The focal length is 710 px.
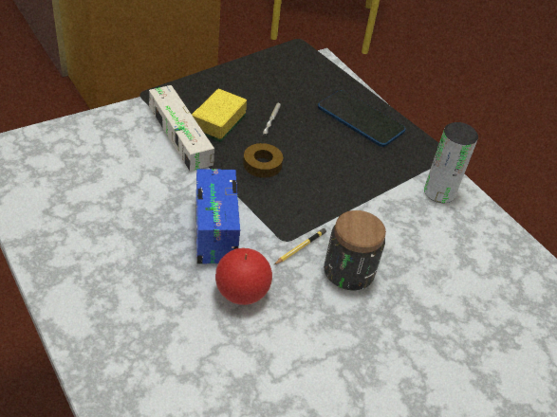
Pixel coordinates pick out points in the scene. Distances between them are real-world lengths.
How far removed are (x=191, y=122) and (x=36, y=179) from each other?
0.873 ft

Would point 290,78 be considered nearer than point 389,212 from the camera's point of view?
No

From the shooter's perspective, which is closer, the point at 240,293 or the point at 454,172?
the point at 240,293

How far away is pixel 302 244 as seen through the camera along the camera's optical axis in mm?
1063

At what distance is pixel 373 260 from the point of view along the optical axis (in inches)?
38.41

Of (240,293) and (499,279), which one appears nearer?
(240,293)

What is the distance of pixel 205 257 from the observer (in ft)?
3.336

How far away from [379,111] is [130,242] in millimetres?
540

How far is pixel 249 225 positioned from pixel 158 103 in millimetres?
289

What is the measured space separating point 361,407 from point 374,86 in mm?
2015

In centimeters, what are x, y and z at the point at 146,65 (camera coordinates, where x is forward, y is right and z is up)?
(236.3, -44.2, 47.8)

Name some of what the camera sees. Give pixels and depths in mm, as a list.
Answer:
- box (181, 128): 1175 mm
- pencil (301, 245): 1062 mm
- phone (362, 117): 1295 mm

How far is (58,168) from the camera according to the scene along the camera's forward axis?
113.6 cm

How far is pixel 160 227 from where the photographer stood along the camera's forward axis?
3.505 feet

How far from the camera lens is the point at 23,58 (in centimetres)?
264.9

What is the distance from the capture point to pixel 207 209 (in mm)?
1003

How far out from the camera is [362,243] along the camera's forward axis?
0.956 m

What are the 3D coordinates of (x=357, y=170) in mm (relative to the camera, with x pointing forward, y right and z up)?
(1205, 134, 65)
